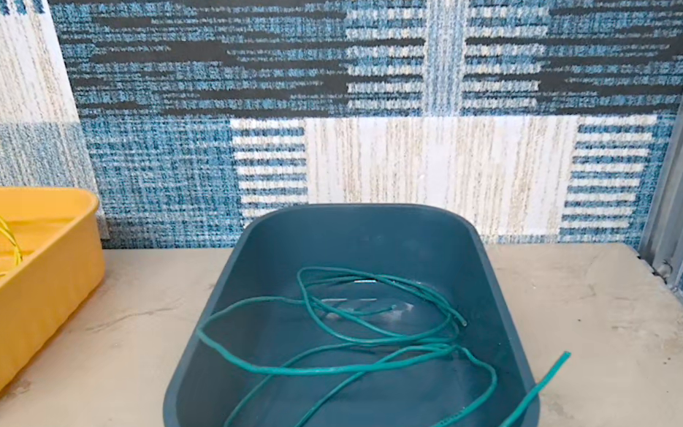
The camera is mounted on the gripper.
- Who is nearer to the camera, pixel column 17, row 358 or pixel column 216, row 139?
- pixel column 17, row 358
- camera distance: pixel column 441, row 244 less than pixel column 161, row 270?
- yep
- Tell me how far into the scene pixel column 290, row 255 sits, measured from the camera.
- 38.7 centimeters
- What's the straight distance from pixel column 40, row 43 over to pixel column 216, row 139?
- 16.3 centimeters
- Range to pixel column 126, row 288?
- 42.1 centimeters
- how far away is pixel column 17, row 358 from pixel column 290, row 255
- 19.1 centimeters
